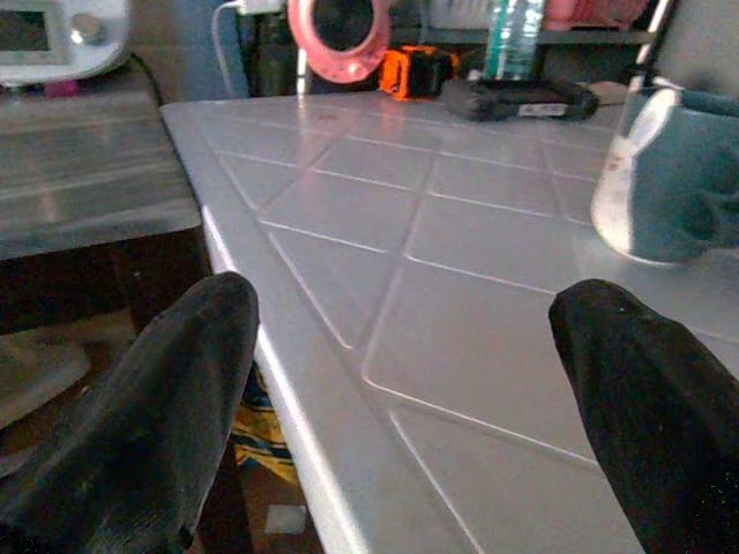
closer to camera: pixel (x=678, y=133) or pixel (x=244, y=358)?
Answer: Pixel (x=244, y=358)
Hey, which is nearer the camera, pixel (x=448, y=528) or pixel (x=144, y=219)?
Answer: Pixel (x=448, y=528)
Of the two, pixel (x=206, y=246) and pixel (x=329, y=165), which is closest to the camera?
Answer: Pixel (x=206, y=246)
Camera distance of pixel (x=314, y=178) (cm)?
Answer: 37.9 centimetres
Please give distance of pixel (x=144, y=219) from pixel (x=314, y=178). (in cm)
Answer: 13.2 centimetres
